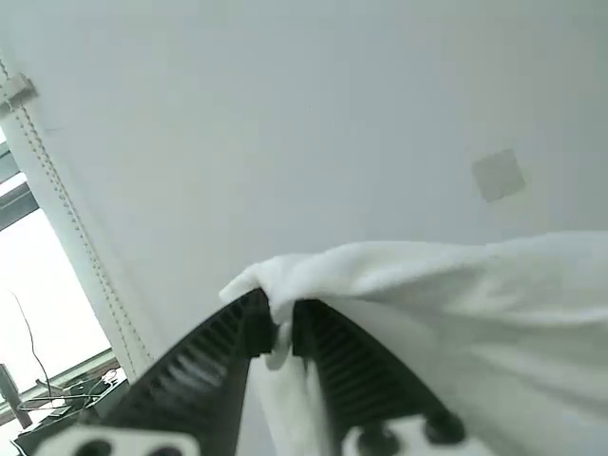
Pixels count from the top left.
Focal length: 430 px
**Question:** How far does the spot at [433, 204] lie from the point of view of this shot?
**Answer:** 58.2 cm

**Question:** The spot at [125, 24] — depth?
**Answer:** 55.5 cm

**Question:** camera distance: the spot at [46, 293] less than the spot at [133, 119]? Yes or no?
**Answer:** no

